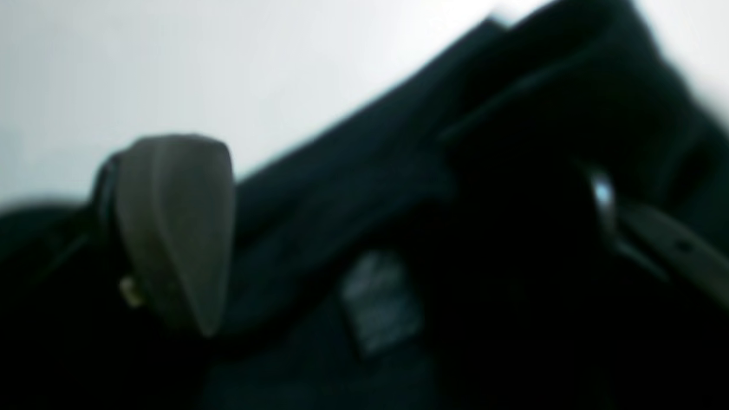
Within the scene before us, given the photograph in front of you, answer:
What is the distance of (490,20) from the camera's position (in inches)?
7.12

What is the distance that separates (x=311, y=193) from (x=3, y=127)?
132 millimetres

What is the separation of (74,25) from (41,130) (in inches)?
1.71

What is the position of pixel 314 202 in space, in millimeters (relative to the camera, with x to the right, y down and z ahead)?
(-15, -1, 138)

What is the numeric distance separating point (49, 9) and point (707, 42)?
25.4 cm

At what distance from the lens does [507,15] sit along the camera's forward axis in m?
0.181

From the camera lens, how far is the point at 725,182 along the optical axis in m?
0.140

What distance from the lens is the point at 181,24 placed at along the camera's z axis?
0.186 m

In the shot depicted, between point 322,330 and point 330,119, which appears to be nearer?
point 322,330

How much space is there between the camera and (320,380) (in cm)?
13.3

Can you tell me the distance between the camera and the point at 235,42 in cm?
18.4

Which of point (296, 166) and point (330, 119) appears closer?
point (296, 166)

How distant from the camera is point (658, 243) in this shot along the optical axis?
70mm

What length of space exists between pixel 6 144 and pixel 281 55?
4.32 inches

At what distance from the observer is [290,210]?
13.8 centimetres

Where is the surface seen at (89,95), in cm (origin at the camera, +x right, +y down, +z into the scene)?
(-10.5, -4.2, 18.3)

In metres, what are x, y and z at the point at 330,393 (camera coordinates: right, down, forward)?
(-0.010, 0.053, 0.133)

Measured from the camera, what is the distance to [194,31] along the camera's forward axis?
0.185 metres

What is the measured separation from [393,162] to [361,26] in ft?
0.237

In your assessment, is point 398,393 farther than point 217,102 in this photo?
No

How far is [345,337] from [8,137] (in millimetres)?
152
